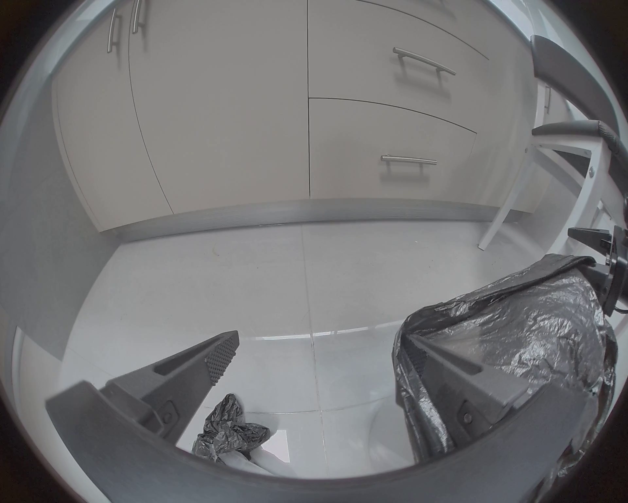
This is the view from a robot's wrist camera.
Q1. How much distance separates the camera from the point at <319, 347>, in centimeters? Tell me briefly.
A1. The camera sees the point at <319, 347> at a depth of 26.7 cm.

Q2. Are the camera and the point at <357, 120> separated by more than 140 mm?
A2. yes

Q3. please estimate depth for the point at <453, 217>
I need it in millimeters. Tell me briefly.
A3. Relative to the camera, the point at <453, 217> sits at a depth of 553 mm.

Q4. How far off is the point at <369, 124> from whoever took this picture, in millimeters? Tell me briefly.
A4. The point at <369, 124> sits 290 mm from the camera.

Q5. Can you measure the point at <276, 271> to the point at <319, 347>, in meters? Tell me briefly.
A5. The real-world distance between the point at <276, 271> and the point at <319, 347> is approximately 0.195 m.

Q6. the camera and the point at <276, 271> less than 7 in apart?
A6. no

